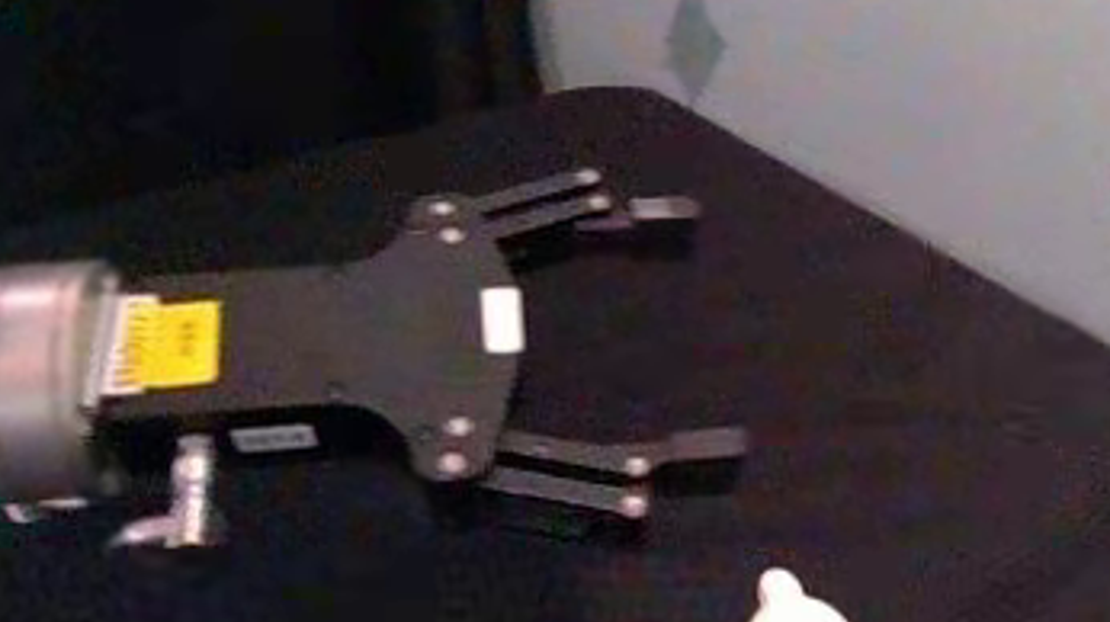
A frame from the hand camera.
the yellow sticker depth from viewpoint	29.6 cm
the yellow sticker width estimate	2.3 cm
